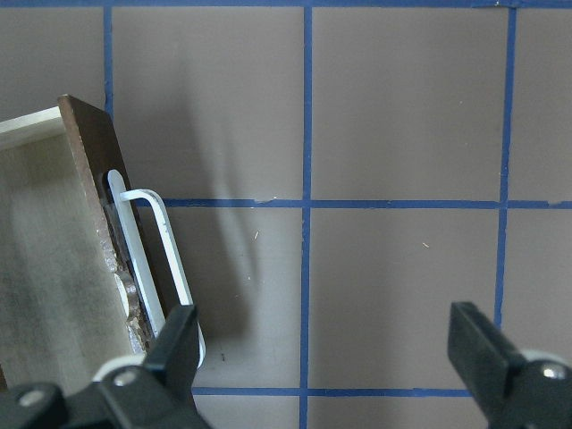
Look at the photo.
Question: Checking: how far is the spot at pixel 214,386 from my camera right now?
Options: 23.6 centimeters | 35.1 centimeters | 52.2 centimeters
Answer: 52.2 centimeters

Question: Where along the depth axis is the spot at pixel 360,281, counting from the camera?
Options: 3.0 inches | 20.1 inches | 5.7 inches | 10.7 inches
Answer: 20.1 inches

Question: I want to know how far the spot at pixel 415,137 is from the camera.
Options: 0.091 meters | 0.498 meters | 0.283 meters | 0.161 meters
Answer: 0.498 meters

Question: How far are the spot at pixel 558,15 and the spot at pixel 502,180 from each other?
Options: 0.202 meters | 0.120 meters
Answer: 0.202 meters

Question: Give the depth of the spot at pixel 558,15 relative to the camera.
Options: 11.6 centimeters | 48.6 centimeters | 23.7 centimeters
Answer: 48.6 centimeters

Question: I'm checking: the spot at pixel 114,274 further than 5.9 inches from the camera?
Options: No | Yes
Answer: Yes

